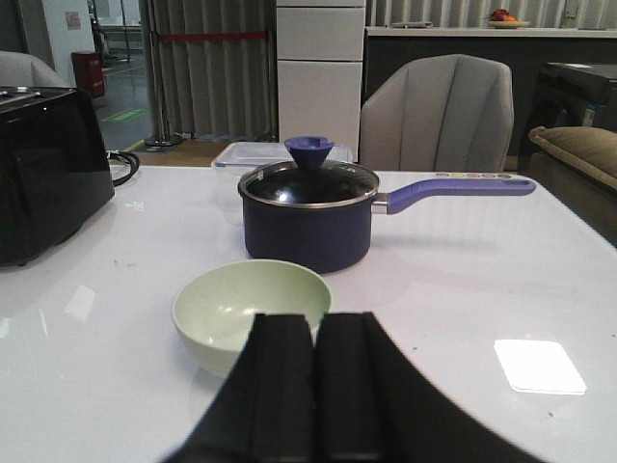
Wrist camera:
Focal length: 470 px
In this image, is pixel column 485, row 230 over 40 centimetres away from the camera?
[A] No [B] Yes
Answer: B
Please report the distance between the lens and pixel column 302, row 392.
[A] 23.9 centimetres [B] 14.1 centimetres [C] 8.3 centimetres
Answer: C
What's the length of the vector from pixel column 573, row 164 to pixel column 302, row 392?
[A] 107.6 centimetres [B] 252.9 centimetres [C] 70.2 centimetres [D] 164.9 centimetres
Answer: D
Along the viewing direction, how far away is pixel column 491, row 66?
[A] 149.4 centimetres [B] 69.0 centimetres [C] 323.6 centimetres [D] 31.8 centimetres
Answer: A
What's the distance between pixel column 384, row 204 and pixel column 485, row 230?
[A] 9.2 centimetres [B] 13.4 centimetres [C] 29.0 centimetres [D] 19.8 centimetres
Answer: D
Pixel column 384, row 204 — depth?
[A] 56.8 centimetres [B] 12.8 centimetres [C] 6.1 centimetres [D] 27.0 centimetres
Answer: A
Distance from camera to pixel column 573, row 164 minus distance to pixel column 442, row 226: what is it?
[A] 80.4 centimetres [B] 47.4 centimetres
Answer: A
